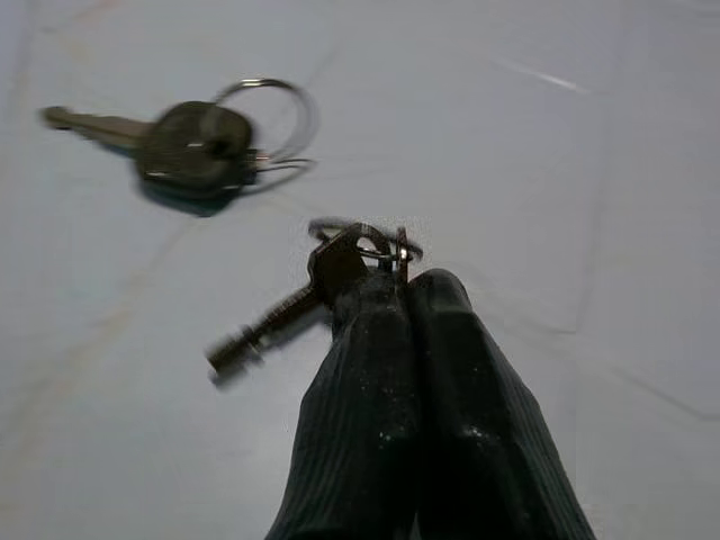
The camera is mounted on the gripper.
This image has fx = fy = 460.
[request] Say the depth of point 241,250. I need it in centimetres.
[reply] 13 cm.
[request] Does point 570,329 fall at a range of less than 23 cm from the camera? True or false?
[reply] True.
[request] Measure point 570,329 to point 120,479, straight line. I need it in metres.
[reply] 0.11 m.
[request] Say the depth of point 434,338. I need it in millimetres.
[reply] 73 mm.
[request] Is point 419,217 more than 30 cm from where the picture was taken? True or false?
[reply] False.
